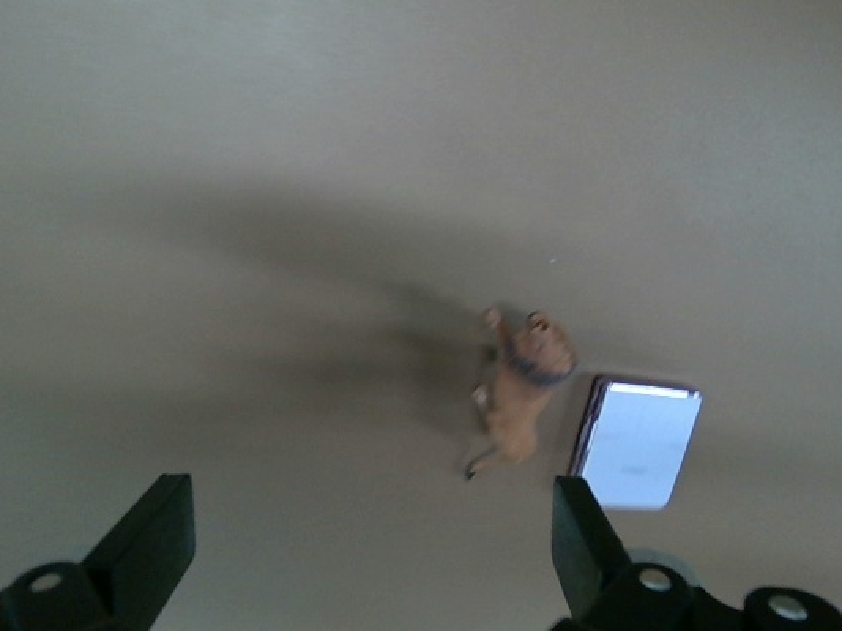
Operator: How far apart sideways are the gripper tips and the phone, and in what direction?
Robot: The off-center distance of the phone from the gripper centerline is 15.7 centimetres right.
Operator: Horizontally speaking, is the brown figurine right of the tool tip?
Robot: yep
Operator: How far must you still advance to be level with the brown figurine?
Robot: The forward distance from the fingertips along the gripper's pointing direction to the brown figurine is 14.7 centimetres.
